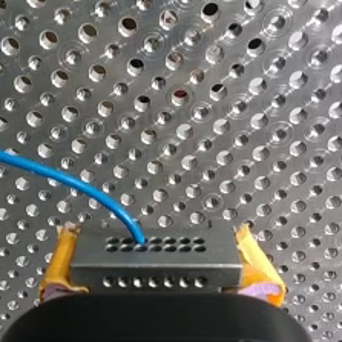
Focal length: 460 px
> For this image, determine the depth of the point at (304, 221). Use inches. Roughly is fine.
11 inches
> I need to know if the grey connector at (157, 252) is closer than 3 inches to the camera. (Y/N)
N
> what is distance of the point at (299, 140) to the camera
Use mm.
258 millimeters
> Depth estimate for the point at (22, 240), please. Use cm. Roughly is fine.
30 centimeters
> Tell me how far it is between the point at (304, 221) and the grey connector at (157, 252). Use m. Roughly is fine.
0.19 meters
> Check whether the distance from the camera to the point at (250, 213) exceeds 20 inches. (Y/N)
N
